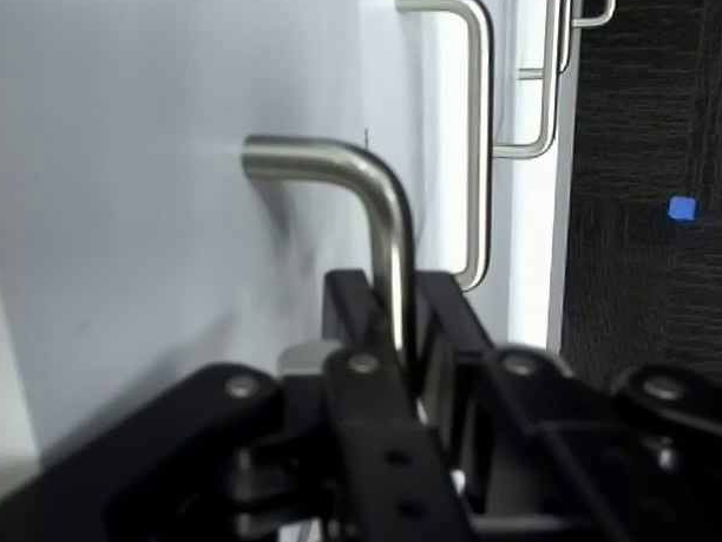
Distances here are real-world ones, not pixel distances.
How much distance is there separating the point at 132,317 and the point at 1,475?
0.03m

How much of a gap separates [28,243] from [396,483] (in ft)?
0.18

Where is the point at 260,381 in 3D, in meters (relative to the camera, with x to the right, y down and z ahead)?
(-0.014, 0.016, 0.121)

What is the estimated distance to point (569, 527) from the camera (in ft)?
0.33

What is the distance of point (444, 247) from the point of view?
0.34 metres

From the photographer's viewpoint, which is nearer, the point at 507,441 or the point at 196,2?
the point at 507,441

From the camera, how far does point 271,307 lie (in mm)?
185

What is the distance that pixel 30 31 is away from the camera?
10.3cm

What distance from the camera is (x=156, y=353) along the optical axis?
0.14 m

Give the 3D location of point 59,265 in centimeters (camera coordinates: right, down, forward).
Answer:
(-4.0, -0.1, 11.2)

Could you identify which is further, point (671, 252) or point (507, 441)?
point (671, 252)

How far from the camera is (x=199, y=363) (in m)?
0.15

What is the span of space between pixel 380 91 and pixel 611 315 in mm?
789

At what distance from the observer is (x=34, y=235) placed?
0.349 feet

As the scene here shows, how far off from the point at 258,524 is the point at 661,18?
0.83 metres

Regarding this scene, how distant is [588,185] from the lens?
0.94m

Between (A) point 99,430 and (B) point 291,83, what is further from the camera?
(B) point 291,83

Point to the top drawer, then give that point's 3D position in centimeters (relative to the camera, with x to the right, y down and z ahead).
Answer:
(138, 50), at (-3.4, -3.4, 12.9)
